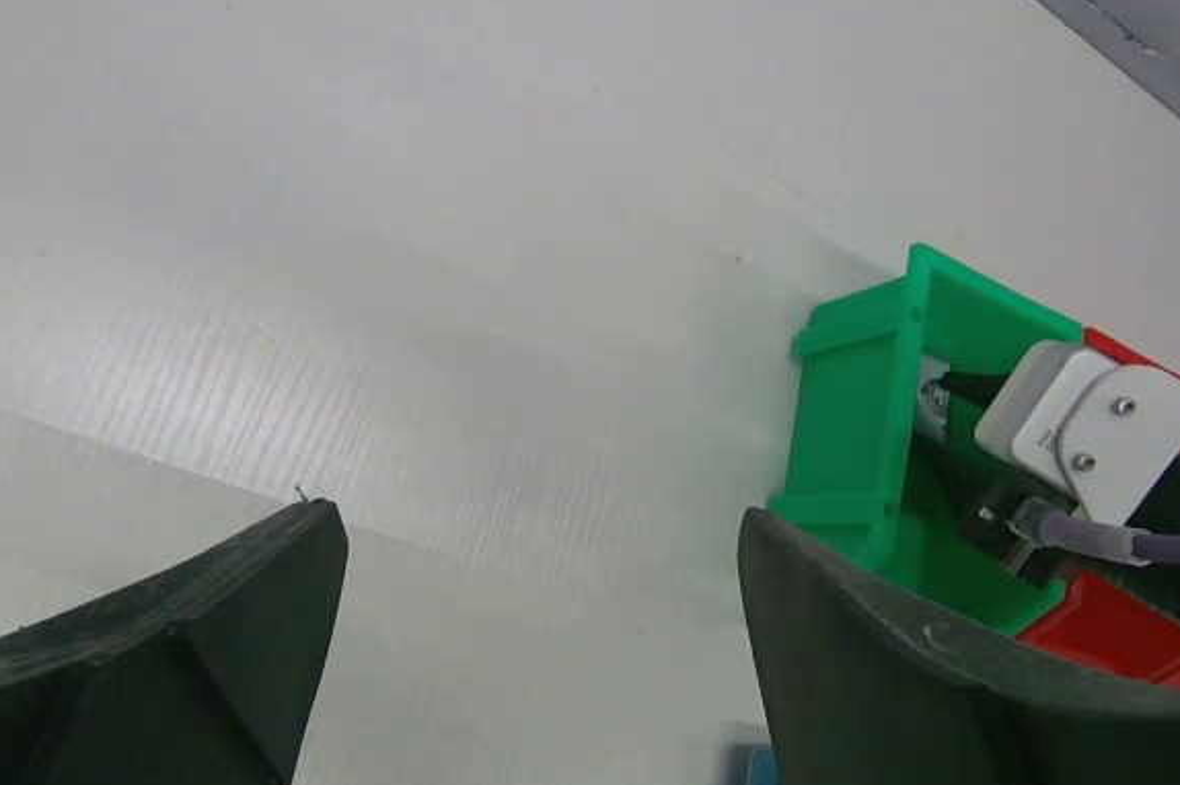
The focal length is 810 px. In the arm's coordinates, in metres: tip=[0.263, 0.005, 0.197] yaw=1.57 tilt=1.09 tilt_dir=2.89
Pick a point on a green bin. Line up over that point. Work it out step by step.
Green bin: at (854, 492)
Going straight down, the gripper lands at: (357, 530)
Offset right in the picture: about 0.205 m
Offset up in the picture: about 0.018 m
Picture right, in the arm's axes = (cos(yaw), sin(yaw)) = (cos(1.57), sin(1.57)) = (0.001, 1.000)
Picture up, in the arm's axes = (-sin(yaw), cos(yaw)) = (-1.000, 0.001)
Move = offset right * picture right + offset up * picture up = 0.205 * (0.001, 1.000) + 0.018 * (-1.000, 0.001) = (-0.018, 0.205) m
Goal = tip + move = (0.263, 0.005) + (-0.018, 0.205) = (0.245, 0.210) m
Length of the move = sqrt((-0.018)^2 + 0.205^2) = 0.206 m
Lined up before the move (within 0.02 m)? 0.206 >= 0.02, so no
